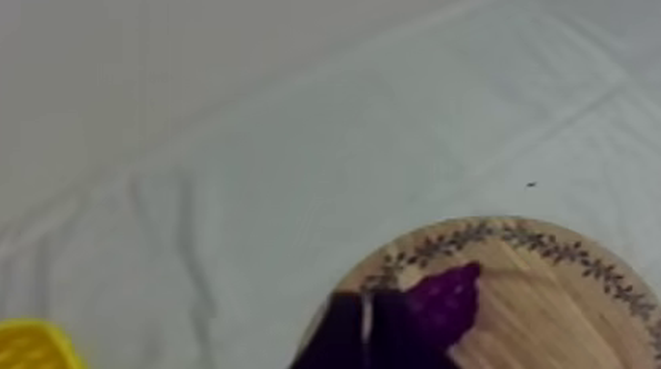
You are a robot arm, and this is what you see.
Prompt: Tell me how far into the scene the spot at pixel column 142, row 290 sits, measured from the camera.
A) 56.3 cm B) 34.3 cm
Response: A

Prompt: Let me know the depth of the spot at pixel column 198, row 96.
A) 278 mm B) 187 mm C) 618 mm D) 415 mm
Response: C

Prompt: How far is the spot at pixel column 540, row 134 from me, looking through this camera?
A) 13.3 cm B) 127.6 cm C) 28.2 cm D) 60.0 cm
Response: D

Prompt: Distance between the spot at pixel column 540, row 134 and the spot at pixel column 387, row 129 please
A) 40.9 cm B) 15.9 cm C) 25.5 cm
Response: B

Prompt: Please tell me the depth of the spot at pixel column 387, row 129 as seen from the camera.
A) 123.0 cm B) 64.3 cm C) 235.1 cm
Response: B

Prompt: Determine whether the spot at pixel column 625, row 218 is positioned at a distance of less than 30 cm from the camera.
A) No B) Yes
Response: A

